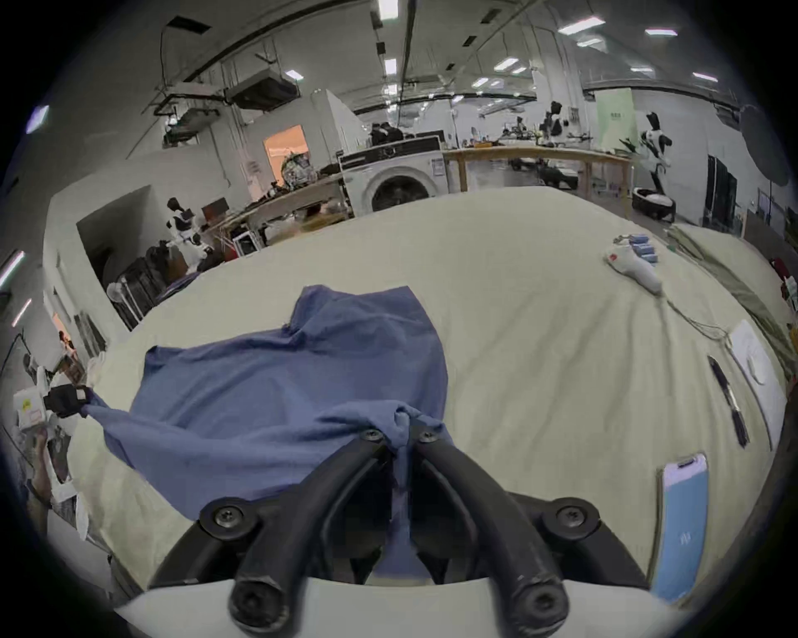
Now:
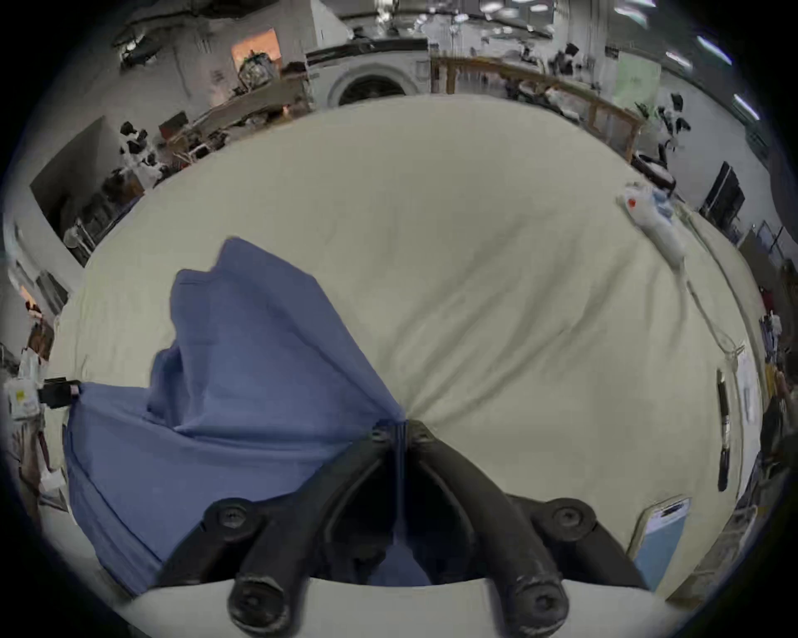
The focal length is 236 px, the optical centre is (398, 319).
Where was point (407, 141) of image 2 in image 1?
[438, 242]
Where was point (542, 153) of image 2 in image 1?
[538, 231]
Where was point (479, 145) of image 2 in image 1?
[491, 238]
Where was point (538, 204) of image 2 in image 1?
[537, 278]
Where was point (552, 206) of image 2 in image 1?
[548, 277]
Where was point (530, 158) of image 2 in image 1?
[530, 239]
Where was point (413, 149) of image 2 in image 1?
[444, 249]
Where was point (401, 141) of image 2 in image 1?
[434, 242]
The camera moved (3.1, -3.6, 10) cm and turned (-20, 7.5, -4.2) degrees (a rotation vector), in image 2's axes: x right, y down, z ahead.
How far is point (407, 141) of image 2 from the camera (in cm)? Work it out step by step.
Same point in image 1: (438, 242)
Lens distortion: too large to triangulate
Depth ≈ 29.7 cm
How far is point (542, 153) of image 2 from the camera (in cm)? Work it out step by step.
Same point in image 1: (538, 231)
Lens distortion: too large to triangulate
Depth ≈ 27.7 cm
